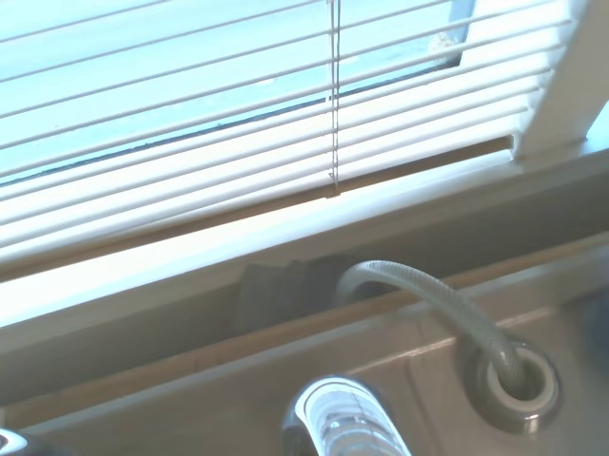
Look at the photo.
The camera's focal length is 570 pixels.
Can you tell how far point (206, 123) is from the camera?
Around 36.8 cm.
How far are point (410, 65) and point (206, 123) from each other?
The distance is about 14.4 cm.
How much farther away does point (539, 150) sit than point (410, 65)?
Point (539, 150) sits 9.9 cm further back.
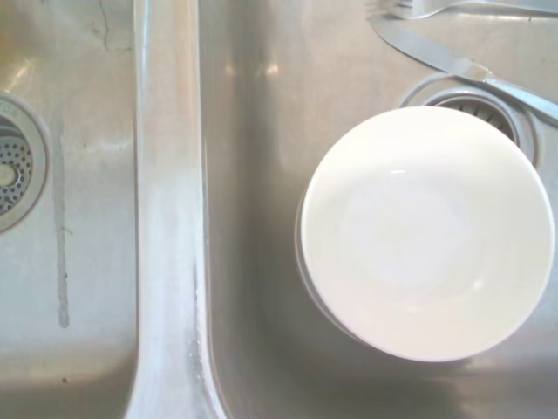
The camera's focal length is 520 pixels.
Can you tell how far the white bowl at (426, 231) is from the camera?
Around 34.2 cm.
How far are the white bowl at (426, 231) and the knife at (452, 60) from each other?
The distance is about 18.3 cm.
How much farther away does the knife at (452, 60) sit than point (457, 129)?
The knife at (452, 60) sits 11.4 cm further back.
